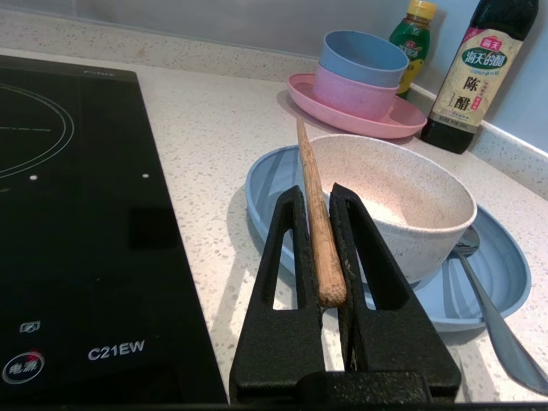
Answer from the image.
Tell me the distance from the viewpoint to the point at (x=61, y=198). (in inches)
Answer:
9.3
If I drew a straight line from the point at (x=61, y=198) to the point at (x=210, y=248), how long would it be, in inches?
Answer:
3.9
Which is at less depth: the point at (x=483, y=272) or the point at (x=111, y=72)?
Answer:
point at (x=483, y=272)
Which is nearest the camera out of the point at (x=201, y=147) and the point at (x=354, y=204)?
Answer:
point at (x=354, y=204)
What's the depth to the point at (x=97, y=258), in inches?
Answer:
7.9
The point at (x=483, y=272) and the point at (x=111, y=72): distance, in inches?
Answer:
17.9
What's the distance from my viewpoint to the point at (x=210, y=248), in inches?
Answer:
9.2
